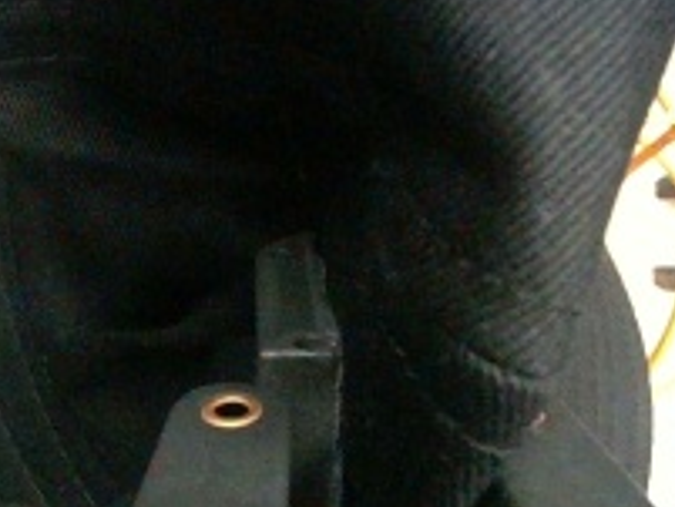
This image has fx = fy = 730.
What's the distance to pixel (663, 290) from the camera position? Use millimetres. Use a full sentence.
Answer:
Pixel (663, 290) appears at a camera distance of 585 millimetres.
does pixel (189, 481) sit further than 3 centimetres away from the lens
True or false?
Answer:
True.
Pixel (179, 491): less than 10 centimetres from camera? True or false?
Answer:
True.
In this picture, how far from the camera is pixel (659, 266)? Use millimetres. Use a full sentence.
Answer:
The z-distance from the camera to pixel (659, 266) is 592 millimetres.
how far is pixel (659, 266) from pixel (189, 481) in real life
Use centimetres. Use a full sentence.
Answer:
The distance from pixel (189, 481) to pixel (659, 266) is 58.9 centimetres.
